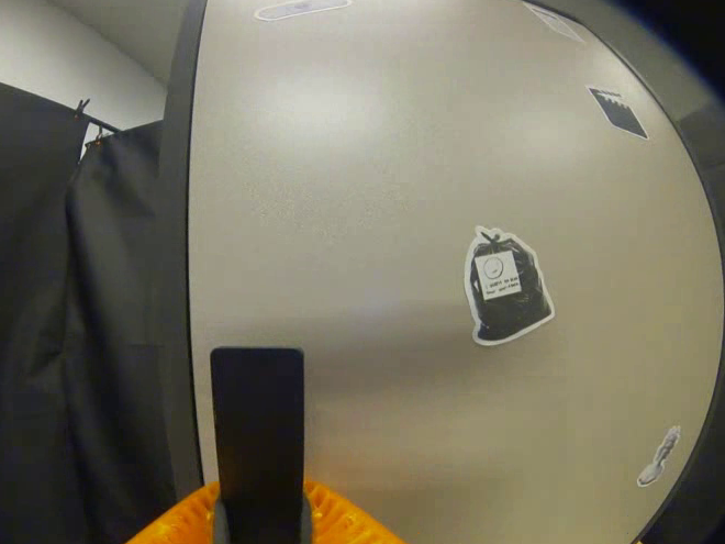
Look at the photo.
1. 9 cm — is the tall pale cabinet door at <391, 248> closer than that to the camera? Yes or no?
no
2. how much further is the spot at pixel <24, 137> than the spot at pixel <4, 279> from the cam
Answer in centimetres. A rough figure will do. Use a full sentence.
Along the optical axis, the spot at pixel <24, 137> is offset behind the spot at pixel <4, 279> by 9 cm.
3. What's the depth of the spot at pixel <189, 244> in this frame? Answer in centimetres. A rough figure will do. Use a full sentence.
The camera is separated from the spot at pixel <189, 244> by 14 cm.
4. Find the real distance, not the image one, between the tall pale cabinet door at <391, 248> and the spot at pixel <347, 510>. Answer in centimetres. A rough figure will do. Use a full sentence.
The distance separating the tall pale cabinet door at <391, 248> and the spot at pixel <347, 510> is roughly 12 cm.
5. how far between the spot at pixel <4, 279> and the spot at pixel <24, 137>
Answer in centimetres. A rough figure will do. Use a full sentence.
The straight-line distance between the spot at pixel <4, 279> and the spot at pixel <24, 137> is 53 cm.
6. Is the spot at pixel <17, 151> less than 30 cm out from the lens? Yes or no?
no
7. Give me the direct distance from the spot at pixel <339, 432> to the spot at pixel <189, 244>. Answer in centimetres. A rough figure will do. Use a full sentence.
The estimated distance from the spot at pixel <189, 244> to the spot at pixel <339, 432> is 12 cm.
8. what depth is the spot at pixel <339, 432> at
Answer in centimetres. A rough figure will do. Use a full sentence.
Seen from the camera, the spot at pixel <339, 432> lies at a depth of 13 cm.
